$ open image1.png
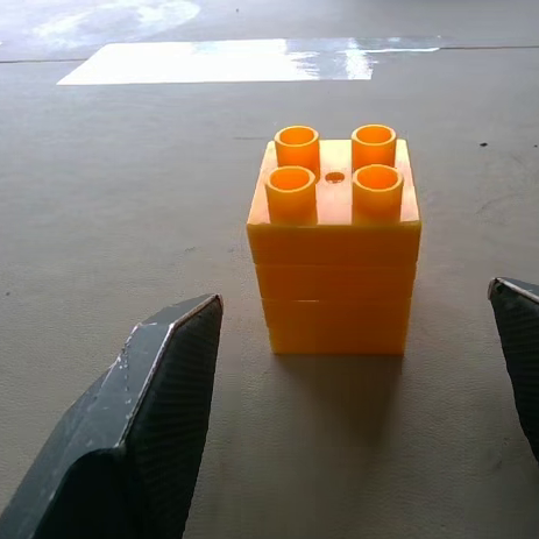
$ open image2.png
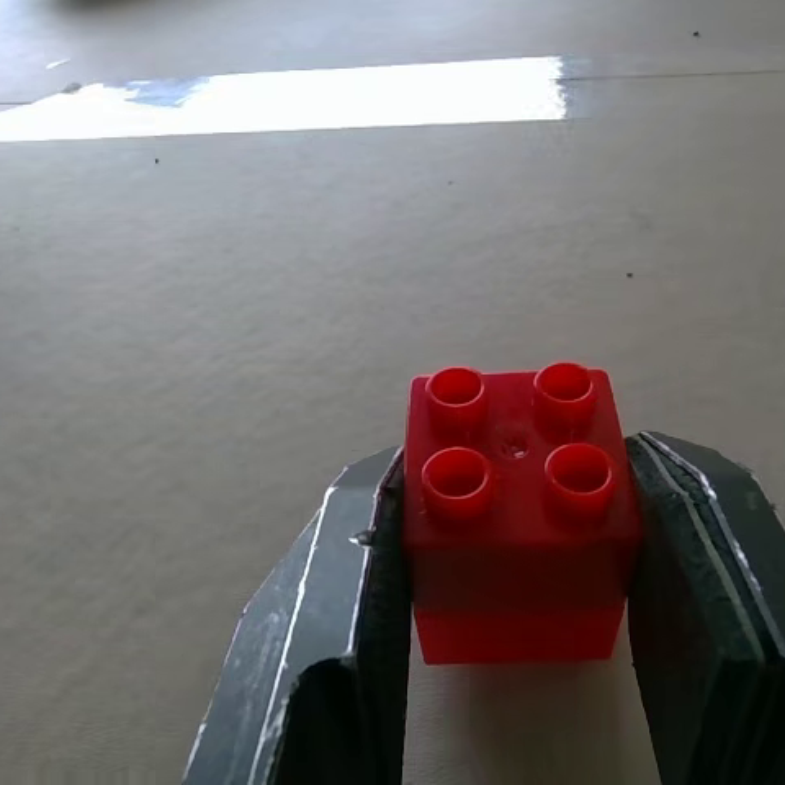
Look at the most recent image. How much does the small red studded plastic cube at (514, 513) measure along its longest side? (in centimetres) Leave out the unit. 4.3
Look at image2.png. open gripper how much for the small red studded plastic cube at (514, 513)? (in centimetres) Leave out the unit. 2.9
